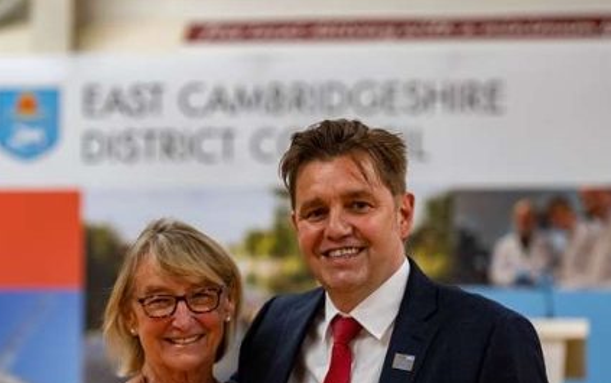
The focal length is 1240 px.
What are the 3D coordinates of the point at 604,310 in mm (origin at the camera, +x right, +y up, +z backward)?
(1438, -570, -5947)

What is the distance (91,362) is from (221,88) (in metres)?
1.51

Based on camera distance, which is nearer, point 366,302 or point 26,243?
point 366,302

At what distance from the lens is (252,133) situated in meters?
6.20

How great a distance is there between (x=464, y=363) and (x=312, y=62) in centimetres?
413

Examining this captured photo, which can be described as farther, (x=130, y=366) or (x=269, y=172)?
(x=269, y=172)

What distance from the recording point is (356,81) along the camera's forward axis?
242 inches

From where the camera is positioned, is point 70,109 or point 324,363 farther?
point 70,109

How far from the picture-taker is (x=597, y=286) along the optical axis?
5.97 m

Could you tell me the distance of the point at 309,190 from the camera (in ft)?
7.45

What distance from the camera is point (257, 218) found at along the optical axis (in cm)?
613

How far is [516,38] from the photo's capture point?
6.11 meters

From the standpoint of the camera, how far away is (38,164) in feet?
20.5

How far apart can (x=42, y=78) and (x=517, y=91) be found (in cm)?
237

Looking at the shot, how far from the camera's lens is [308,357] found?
7.92 ft

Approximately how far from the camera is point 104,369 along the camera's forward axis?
614 cm

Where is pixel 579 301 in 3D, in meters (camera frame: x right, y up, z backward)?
(1.32, -0.53, -5.96)

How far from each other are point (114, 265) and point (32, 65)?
3.58 ft

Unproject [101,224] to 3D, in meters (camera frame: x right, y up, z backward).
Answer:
(-1.02, -0.17, -6.18)

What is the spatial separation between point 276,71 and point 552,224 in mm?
1552

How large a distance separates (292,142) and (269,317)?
0.46 metres
